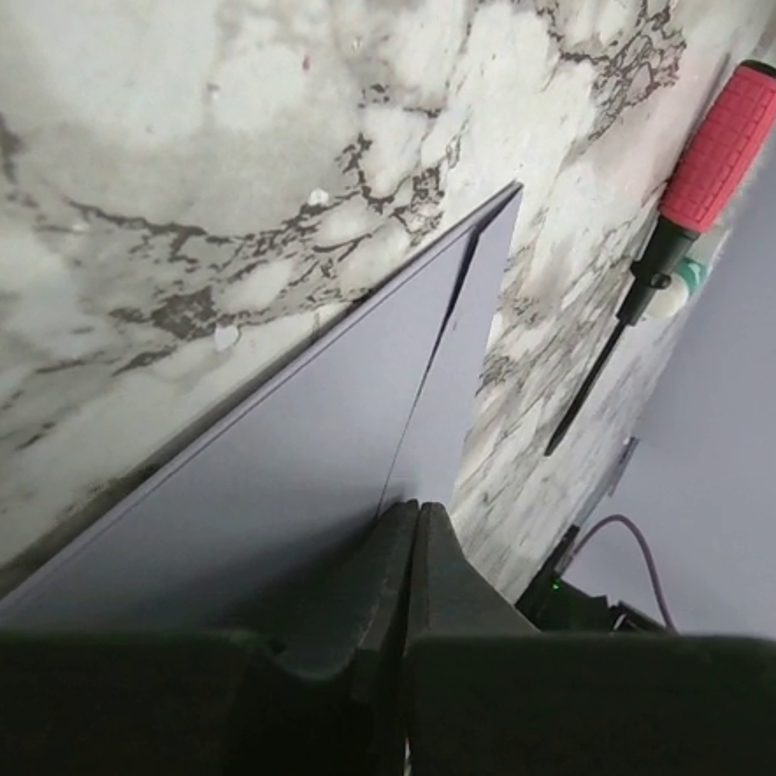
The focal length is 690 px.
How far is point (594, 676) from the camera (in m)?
0.03
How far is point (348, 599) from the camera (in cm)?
9.2
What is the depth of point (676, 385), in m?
0.81
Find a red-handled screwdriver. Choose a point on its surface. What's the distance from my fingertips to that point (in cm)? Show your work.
Where the fingertips would meet: at (415, 517), depth ≈ 14.9 cm
Red-handled screwdriver: at (718, 153), depth ≈ 23.5 cm
Forward = object depth - fingertip depth = 23.5 - 14.9 = 8.6 cm
Right of the fingertips ≈ 10.0 cm
Down from the fingertips ≈ -11.4 cm
Straight-line distance = sqrt(forward^2 + right^2 + down^2) = sqrt(8.6^2 + 10.0^2 + (-11.4)^2) = 17.4 cm
